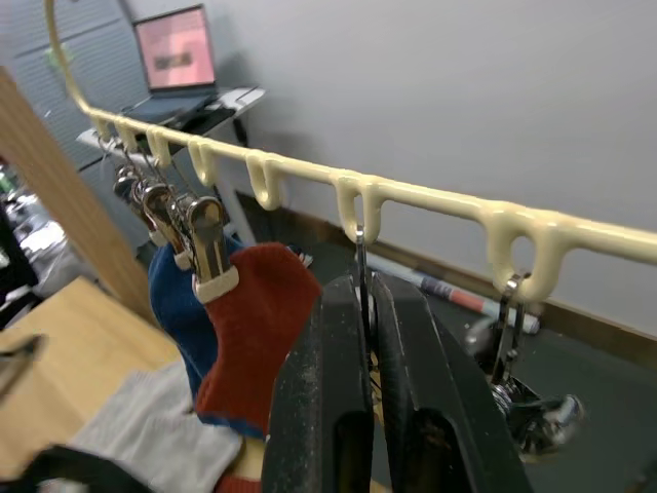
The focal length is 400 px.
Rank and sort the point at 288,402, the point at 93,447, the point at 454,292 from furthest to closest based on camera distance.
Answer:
the point at 454,292, the point at 93,447, the point at 288,402

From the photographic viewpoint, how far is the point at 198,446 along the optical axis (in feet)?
1.06

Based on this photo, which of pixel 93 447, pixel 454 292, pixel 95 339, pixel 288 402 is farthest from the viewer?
pixel 454 292

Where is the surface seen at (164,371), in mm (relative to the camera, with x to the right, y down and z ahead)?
(-159, 124, 386)

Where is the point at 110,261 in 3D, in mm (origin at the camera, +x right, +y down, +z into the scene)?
(-263, 21, 479)

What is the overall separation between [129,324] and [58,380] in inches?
3.46

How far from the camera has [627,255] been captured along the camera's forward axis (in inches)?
3.10

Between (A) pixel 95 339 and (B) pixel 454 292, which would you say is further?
(B) pixel 454 292

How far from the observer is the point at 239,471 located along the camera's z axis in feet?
1.01

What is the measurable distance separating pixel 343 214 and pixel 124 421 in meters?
0.34

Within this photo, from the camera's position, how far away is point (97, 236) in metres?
0.46

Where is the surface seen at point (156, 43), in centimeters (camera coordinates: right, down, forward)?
(-56.7, -65.8, 130.2)

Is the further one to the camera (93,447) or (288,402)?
(93,447)

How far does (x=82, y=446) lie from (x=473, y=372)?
399mm

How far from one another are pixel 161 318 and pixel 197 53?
4.078 feet

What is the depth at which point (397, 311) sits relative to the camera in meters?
0.08

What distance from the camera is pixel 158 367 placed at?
1.326 ft

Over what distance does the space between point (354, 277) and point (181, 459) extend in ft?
1.00

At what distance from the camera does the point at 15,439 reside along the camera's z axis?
37.7cm

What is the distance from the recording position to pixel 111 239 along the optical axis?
18.50 inches

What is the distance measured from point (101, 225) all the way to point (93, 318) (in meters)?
0.12

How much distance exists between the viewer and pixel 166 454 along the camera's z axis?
321mm

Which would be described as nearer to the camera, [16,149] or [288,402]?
[288,402]
